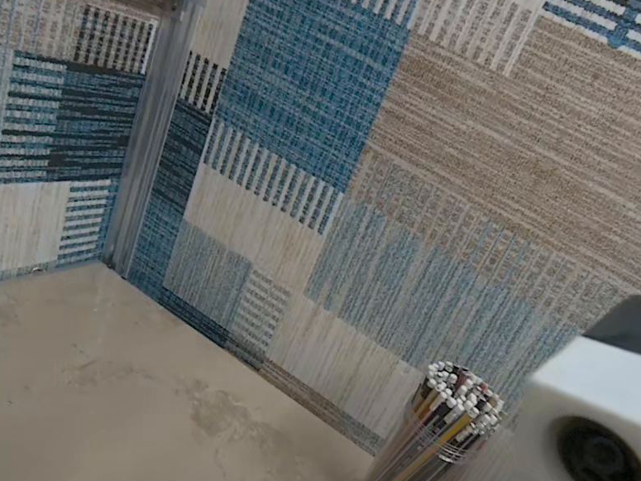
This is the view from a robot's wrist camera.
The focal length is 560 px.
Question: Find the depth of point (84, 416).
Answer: Around 53.9 cm.

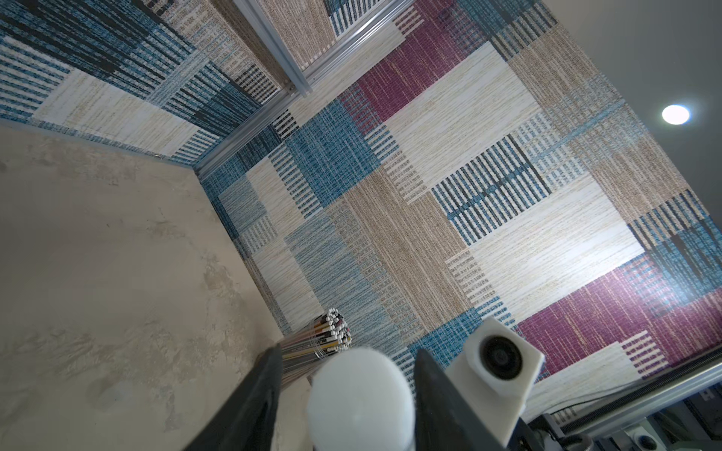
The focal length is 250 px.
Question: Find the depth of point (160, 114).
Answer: Around 54.0 cm.

